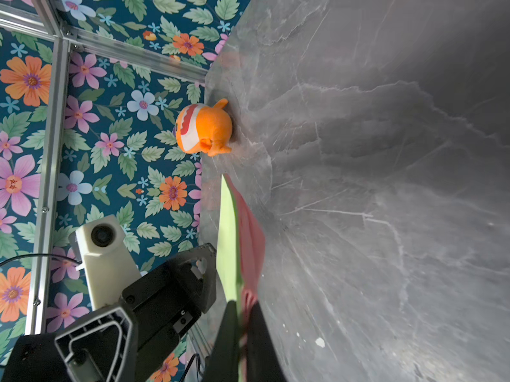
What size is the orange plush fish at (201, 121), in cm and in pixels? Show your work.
Physical span ≈ 11.3 cm
Opposite edges: (198, 103), (207, 154)
Apparent span = sqrt((207 - 198)^2 + (154 - 103)^2) = 52 px
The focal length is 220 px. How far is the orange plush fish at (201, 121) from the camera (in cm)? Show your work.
Distance from the camera = focal length * physical span / apparent span = 220 * 11.3 / 52 = 47.8 cm
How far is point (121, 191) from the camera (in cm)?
64.7
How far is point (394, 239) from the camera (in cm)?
17.1
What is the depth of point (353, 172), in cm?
20.7
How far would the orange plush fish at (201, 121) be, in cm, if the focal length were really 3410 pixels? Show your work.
Distance from the camera = focal length * physical span / apparent span = 3410 * 11.3 / 52 = 741.0 cm
